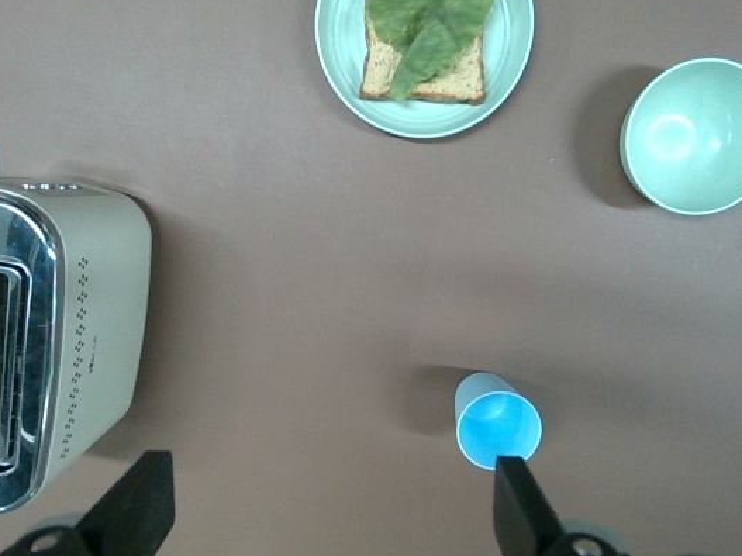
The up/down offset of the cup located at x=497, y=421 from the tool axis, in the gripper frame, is 0.12 m down.
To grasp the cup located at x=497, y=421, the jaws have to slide right.
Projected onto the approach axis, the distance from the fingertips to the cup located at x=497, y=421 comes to 0.38 m.
